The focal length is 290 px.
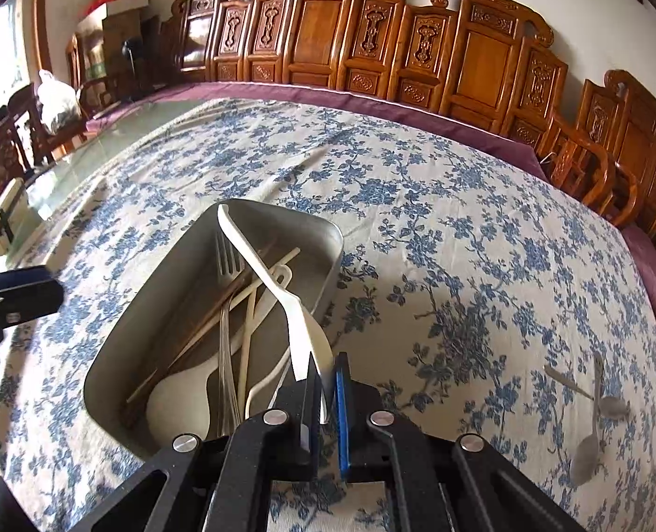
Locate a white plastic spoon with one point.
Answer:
[273, 275]

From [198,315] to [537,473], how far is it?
0.318 m

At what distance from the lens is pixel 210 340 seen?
0.200m

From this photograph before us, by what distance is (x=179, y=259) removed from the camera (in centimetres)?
20.6

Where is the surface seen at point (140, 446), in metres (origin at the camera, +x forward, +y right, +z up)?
(0.140, -0.133, -0.123)

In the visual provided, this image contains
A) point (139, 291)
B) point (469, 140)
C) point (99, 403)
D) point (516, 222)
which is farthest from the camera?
point (469, 140)

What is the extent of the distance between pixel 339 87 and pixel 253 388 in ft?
4.058

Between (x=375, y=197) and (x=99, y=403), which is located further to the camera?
(x=375, y=197)

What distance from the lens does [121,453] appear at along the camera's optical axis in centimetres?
13.7

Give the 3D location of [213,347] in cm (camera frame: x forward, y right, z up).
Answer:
(19.7, -8.6, -6.0)

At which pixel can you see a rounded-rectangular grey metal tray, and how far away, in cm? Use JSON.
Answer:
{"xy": [329, 237], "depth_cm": 22.8}

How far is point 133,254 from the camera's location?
26.3 cm

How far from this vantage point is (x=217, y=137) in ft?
1.477

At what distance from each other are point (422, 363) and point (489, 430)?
8.1 centimetres

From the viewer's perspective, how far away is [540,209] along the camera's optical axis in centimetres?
38.9

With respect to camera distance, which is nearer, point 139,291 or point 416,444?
point 416,444

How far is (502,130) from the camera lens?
91.3 cm

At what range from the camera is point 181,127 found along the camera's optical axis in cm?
48.5

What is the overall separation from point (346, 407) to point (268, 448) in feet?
0.087
